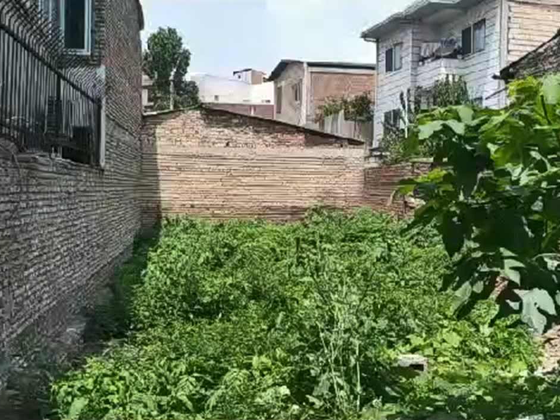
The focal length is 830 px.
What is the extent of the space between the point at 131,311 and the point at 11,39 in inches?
137

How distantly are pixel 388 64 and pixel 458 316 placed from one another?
2610cm

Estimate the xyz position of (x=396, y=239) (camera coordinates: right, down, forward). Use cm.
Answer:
(205, 52, 1482)

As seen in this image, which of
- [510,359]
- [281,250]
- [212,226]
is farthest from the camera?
[212,226]

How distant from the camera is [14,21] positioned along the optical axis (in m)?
6.30

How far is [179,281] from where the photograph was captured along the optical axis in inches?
370

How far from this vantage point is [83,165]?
917 cm

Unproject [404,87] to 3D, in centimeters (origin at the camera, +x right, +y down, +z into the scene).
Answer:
(396, -391, 2663)

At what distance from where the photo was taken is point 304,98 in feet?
117

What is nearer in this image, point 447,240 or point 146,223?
point 447,240

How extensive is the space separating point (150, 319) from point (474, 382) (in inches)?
220

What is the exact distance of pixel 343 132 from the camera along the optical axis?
101 ft

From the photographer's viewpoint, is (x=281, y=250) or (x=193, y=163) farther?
(x=193, y=163)

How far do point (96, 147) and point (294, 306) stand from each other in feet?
13.2

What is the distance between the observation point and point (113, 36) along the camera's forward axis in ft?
41.9

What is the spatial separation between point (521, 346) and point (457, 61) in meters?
17.7

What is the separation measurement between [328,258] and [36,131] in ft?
15.8

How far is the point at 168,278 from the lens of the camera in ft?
32.1

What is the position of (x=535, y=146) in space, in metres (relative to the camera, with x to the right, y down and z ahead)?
(0.69, -0.17, 2.28)

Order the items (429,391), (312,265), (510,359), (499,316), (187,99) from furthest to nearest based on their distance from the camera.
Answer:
(187,99) → (312,265) → (510,359) → (429,391) → (499,316)

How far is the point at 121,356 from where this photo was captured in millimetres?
6637

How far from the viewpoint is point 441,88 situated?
74.8 feet
